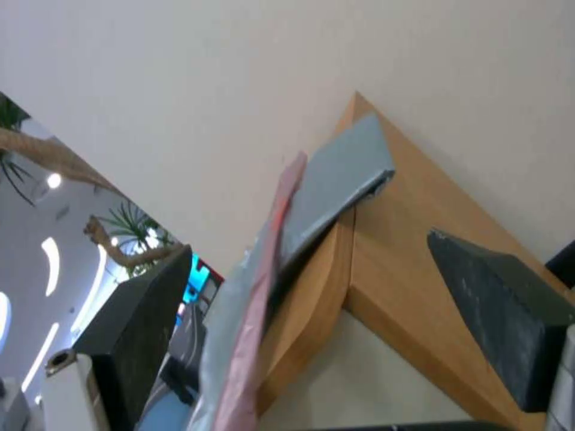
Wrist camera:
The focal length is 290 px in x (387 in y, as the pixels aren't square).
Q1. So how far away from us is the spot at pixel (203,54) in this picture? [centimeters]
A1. 50.4

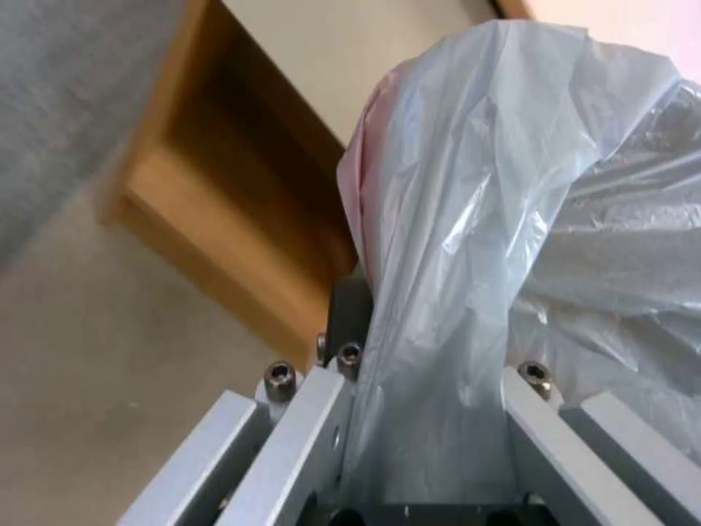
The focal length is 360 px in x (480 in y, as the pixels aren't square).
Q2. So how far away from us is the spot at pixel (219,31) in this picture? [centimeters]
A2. 38.9

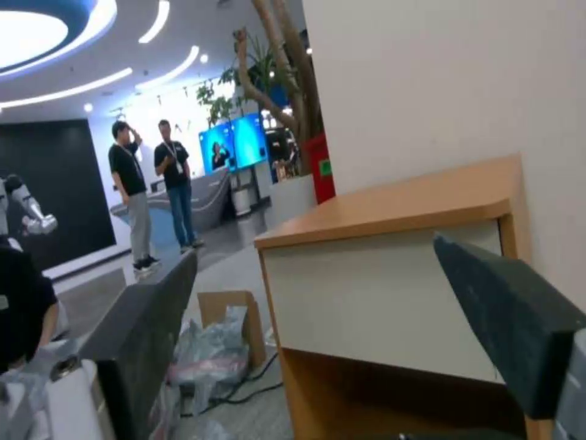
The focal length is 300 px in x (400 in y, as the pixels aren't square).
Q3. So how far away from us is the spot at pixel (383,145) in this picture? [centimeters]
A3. 74.3

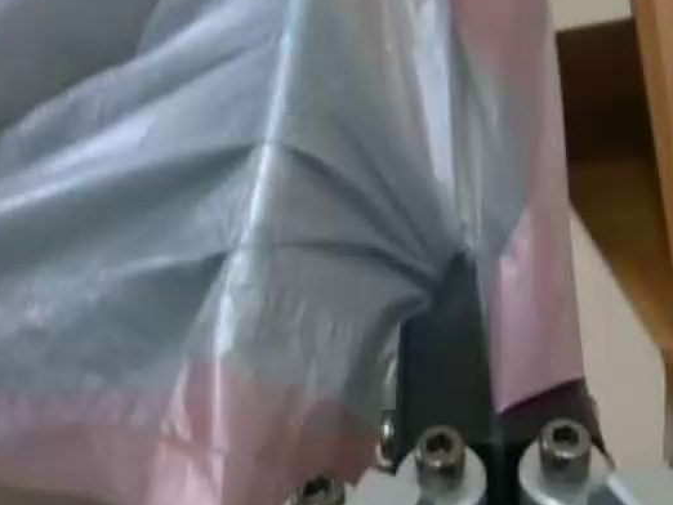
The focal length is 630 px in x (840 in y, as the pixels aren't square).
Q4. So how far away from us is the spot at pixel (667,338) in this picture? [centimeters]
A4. 48.2

